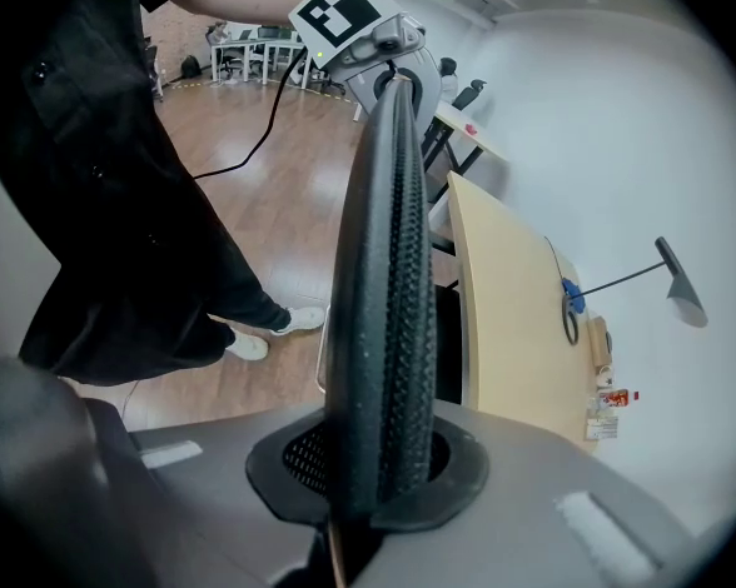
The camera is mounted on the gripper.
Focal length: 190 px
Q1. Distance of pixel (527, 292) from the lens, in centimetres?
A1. 44.9 cm.

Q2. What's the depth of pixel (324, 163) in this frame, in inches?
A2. 57.9 in.

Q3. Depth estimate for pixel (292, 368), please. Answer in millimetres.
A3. 878 mm.

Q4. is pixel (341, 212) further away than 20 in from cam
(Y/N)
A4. Y.

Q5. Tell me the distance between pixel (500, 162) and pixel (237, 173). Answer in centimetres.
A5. 244.1 cm.

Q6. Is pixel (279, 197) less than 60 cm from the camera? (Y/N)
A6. N.

